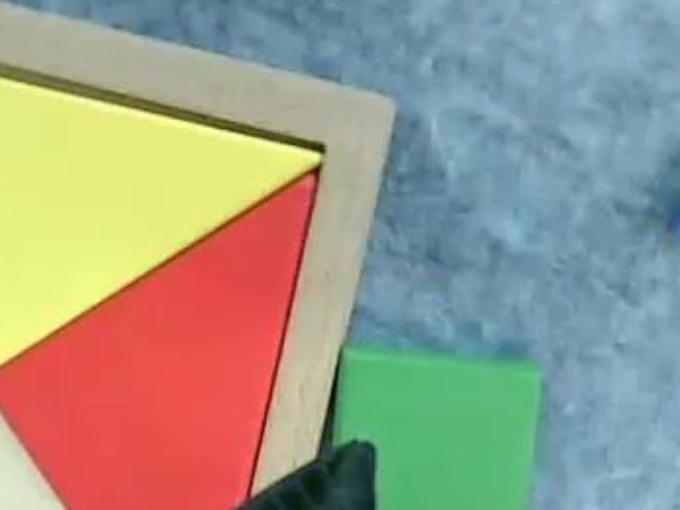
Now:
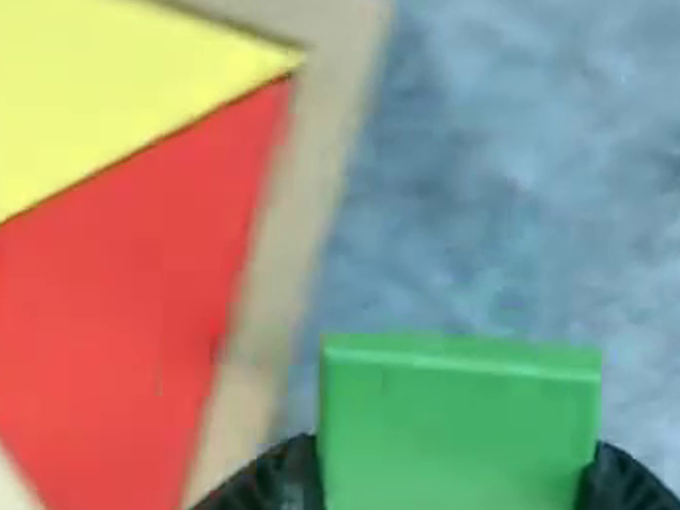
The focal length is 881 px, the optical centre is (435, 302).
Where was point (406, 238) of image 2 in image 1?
[419, 298]
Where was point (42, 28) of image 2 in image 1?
[103, 149]
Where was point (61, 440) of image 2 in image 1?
[132, 500]
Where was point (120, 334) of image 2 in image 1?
[179, 401]
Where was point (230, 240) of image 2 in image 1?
[268, 311]
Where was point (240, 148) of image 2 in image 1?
[272, 232]
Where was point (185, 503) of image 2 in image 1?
out of view
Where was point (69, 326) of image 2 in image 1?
[135, 398]
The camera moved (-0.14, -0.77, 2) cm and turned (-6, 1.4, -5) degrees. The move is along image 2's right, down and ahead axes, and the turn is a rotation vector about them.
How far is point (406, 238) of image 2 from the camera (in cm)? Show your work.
Match in image 1: (419, 298)
Lens distortion: small
Corrected for the turn = (419, 298) rotated by (6, -1.4, 5) degrees = (402, 203)
Shift in y = 203 - 238 = -35 px
Pixels from centre = 203 - 302 = -99 px
Depth = (focal length * move down - pixels from centre * move ahead) / shift = (881 * (-0.77) - (-99) * 2) / (-35) = (-678.37 - (-198)) / (-35) = -480.37 / (-35) = 13.7 cm
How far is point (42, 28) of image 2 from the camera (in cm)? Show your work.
Match in image 1: (103, 149)
Lens distortion: small
Corrected for the turn = (103, 149) rotated by (6, -1.4, 5) degrees = (88, 19)
Shift in x = 88 - 42 = 46 px
Pixels from centre = 88 - 435 = -347 px
Depth = (focal length * move right - pixels from centre * move ahead) / shift = (881 * (-0.14) - (-347) * 2) / 46 = (-123.34 - (-694)) / 46 = 570.66 / 46 = 12.4 cm
